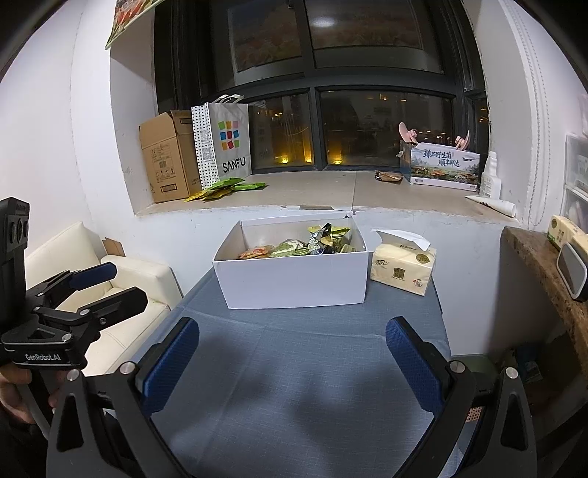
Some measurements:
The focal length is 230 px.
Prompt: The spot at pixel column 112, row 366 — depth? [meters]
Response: 0.569 metres.

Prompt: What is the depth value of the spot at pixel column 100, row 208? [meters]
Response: 0.907 metres.

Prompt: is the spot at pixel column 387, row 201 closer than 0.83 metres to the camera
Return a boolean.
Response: True

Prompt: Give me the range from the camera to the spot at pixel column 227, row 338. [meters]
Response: 0.387 metres.

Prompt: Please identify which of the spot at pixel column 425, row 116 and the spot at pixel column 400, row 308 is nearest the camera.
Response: The spot at pixel column 400, row 308.

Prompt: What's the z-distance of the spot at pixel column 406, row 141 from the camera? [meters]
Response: 0.773 metres.

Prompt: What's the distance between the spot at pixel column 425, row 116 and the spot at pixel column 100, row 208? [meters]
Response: 1.720 metres.

